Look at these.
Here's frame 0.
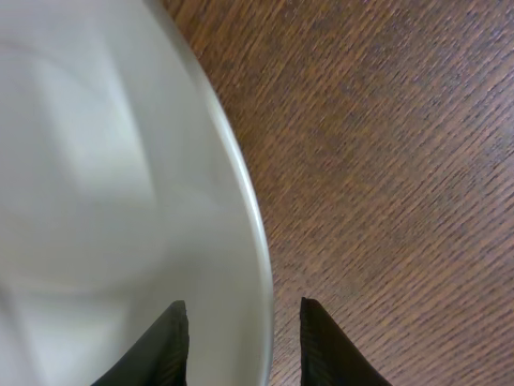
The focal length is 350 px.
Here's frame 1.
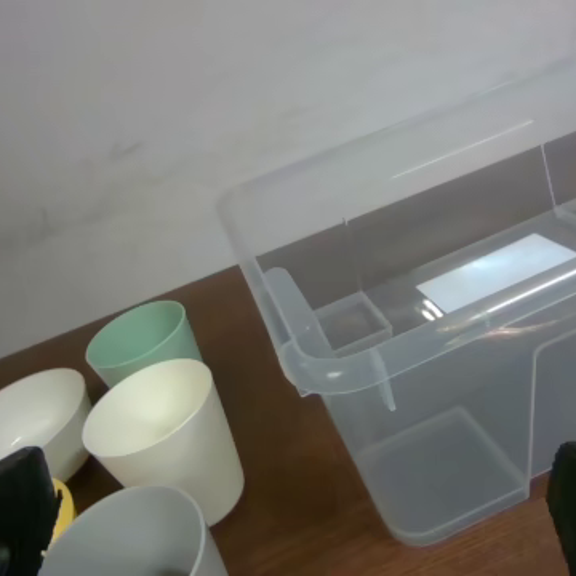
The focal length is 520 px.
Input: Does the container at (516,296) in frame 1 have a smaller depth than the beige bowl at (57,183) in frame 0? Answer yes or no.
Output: No.
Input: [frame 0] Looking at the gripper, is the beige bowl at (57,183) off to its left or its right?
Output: Left.
